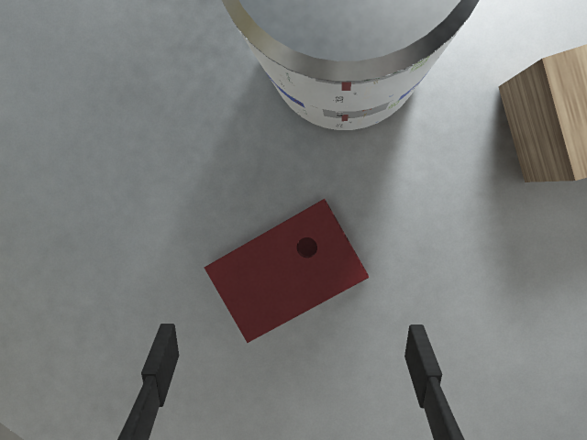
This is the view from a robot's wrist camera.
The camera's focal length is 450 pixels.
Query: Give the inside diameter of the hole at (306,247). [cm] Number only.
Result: 1.0
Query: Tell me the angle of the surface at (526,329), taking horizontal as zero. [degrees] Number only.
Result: 0
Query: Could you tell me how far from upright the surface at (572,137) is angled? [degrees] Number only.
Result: 90
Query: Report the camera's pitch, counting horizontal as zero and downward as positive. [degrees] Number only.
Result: 83
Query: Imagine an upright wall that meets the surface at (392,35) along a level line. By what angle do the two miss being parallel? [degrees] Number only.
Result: 90
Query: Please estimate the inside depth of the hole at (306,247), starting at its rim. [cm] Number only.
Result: 0.7
